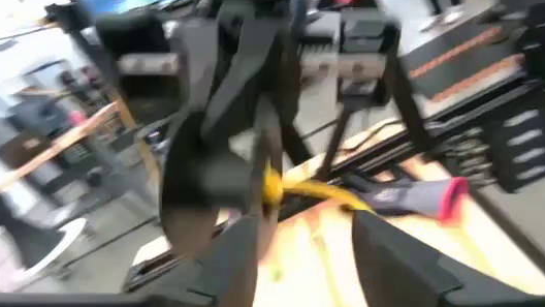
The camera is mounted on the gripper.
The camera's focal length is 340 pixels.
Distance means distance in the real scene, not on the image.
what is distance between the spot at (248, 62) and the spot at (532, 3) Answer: 58.2 cm
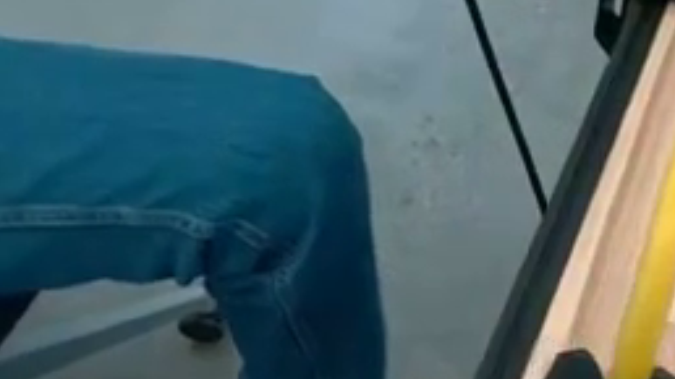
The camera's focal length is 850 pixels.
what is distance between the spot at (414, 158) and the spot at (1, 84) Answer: 82.9 cm
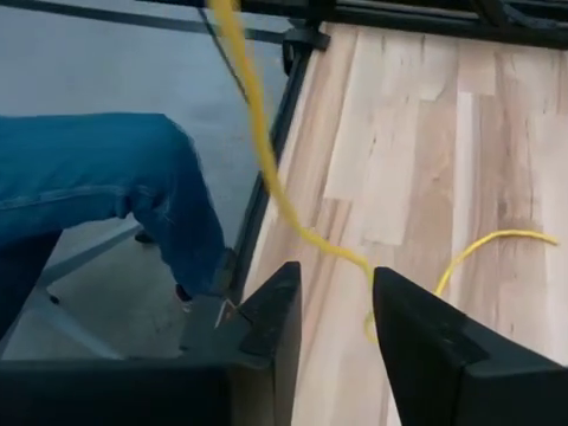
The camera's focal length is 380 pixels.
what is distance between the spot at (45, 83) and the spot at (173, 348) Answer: 123.8 cm
